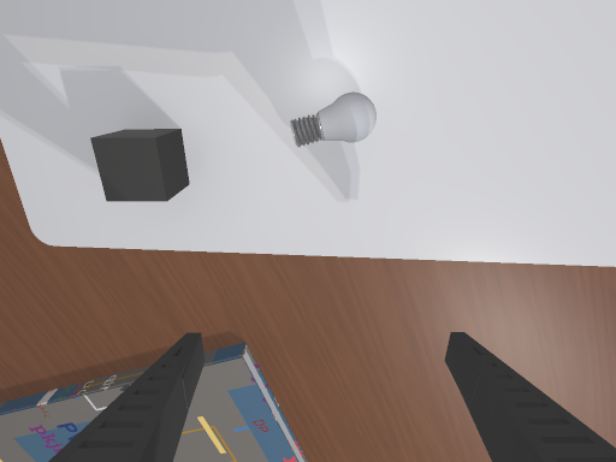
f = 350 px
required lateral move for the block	Left.
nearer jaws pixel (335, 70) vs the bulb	The bulb.
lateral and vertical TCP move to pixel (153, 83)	7.2 cm left, 9.0 cm up.
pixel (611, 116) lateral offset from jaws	12.0 cm right.
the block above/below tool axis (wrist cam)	6.1 cm up.
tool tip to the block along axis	3.5 cm.
